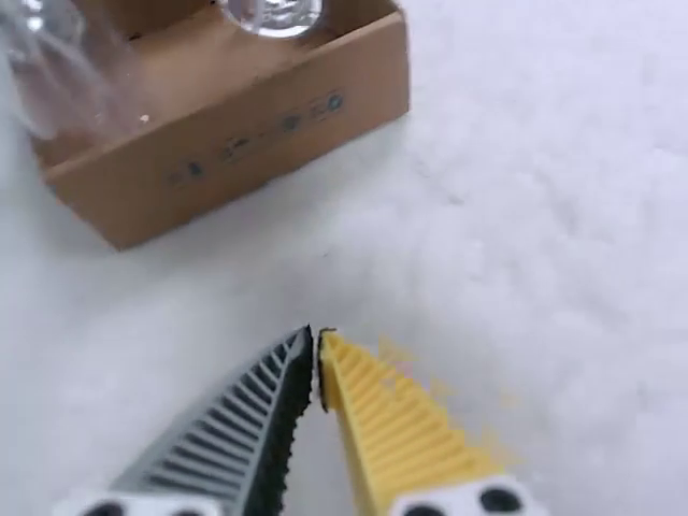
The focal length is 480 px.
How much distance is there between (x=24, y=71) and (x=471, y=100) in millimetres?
188

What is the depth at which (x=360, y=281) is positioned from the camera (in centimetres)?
19.8

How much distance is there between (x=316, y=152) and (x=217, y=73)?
9.3cm

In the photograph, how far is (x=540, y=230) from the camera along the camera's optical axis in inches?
7.84

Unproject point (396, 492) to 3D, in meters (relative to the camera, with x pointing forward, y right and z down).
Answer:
(0.080, 0.008, 0.038)

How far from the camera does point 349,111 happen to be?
21.3 cm

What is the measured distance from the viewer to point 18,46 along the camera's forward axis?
0.158m

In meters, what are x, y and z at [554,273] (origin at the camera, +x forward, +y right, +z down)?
(0.189, 0.081, 0.005)

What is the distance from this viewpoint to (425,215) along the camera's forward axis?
8.28 inches

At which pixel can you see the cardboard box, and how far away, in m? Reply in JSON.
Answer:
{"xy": [238, 151], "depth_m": 0.205}

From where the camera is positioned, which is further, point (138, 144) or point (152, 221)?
point (152, 221)

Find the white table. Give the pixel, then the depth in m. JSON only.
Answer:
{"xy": [538, 215], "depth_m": 0.203}

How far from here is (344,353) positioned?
0.404 feet

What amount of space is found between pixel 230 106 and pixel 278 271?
68mm

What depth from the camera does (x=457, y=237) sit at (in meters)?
0.203

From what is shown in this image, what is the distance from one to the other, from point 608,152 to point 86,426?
0.792 ft

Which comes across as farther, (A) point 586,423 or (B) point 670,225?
(B) point 670,225

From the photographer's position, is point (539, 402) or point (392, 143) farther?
point (392, 143)

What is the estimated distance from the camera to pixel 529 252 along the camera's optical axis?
19.5 centimetres
